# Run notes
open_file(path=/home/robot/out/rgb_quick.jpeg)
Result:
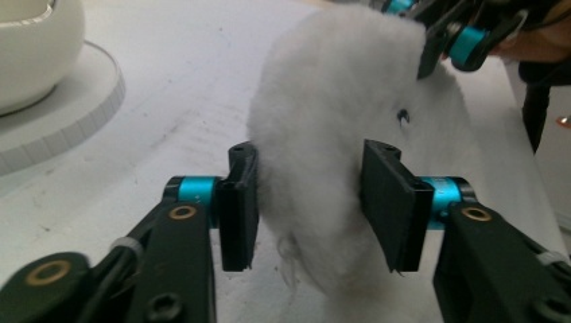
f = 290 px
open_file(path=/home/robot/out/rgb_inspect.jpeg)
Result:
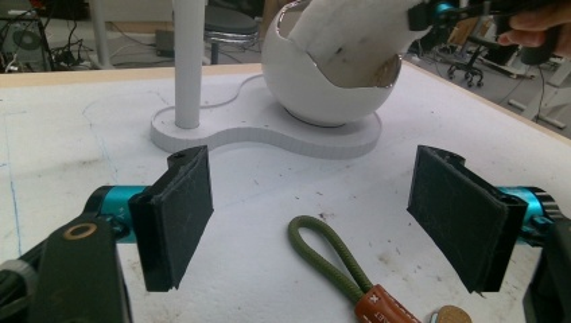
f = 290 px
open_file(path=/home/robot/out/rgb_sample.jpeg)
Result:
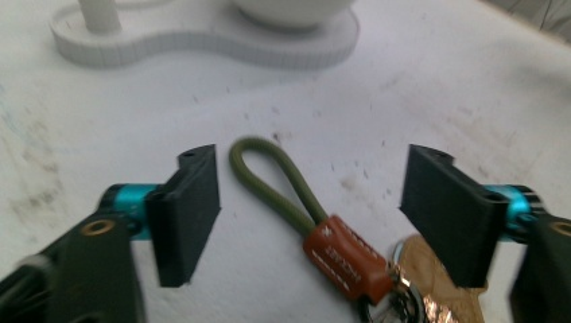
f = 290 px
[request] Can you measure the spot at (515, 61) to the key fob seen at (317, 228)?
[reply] ~37.6 centimetres
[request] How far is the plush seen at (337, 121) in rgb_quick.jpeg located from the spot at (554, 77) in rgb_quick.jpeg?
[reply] ~23.5 centimetres
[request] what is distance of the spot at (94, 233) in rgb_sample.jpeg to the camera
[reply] That's 6.4 centimetres.
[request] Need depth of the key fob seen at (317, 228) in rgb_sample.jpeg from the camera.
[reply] Roughly 13.4 centimetres from the viewpoint.
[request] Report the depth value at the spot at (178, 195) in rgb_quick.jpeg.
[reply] 8.0 centimetres from the camera.
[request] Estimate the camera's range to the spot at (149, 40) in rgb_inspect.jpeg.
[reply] Close to 216.2 centimetres.
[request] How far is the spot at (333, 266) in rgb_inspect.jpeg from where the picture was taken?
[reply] It's roughly 18.7 centimetres from the lens.
